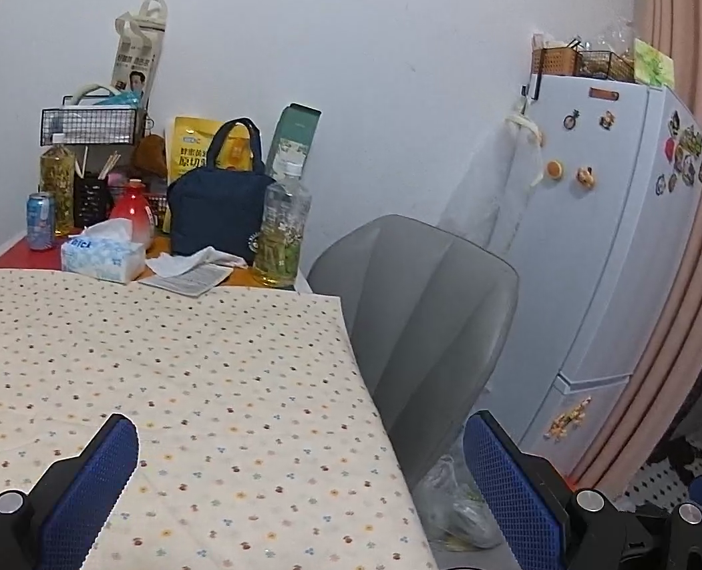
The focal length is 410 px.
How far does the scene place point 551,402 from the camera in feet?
3.54

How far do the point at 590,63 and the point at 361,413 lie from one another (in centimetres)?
120.5

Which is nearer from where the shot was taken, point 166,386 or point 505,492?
point 505,492

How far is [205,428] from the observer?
15.31 inches

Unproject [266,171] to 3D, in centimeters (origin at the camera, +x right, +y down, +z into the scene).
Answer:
(-22.2, -30.5, 105.6)

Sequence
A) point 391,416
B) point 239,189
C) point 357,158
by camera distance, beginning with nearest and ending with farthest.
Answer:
point 239,189 < point 391,416 < point 357,158

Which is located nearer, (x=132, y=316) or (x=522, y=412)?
(x=132, y=316)

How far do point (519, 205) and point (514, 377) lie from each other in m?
0.54

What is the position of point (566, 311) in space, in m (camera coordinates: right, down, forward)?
(0.622, 0.068, 1.062)

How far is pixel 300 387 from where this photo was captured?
50.3 centimetres

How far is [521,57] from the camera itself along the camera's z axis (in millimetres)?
1164

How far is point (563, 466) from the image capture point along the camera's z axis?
4.213 feet

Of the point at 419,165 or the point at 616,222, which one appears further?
the point at 419,165

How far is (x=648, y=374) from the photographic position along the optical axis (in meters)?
1.15

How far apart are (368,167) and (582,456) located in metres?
1.33

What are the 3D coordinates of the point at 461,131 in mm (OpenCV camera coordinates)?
(361, -489, 1220)

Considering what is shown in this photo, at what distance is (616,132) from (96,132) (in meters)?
1.33

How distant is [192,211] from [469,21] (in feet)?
3.41

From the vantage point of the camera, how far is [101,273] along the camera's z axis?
0.60 metres

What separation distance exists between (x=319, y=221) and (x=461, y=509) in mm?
949

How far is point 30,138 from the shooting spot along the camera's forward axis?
0.82 meters

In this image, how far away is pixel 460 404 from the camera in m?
0.67

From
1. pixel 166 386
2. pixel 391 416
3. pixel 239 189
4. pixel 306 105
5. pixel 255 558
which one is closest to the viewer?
pixel 255 558
